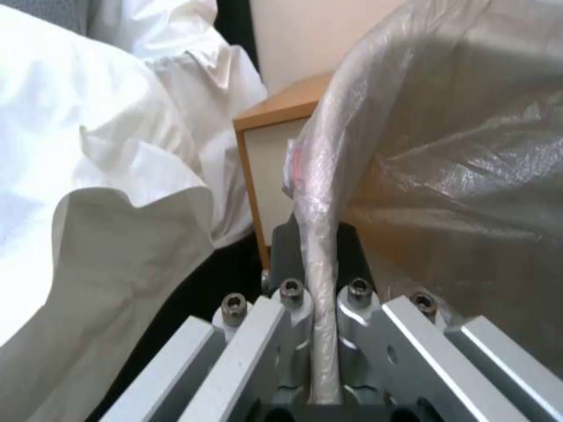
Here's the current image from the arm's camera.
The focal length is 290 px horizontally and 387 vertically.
1. Please compute the straight-line distance between point (x=155, y=380) and point (x=517, y=203). (Unit: centimetres) Leave out the unit.
19.0
2. Estimate the camera's range to point (x=182, y=259). (Unit: centimetres) Leave out the unit.
35.1
3. Guess how far point (x=180, y=119) is from the lens. (Unit: centimetres) Leave out the unit.
27.9
4. Looking at this photo, what's the depth of point (x=135, y=356), in centimetres? Leave out the unit.
32.6
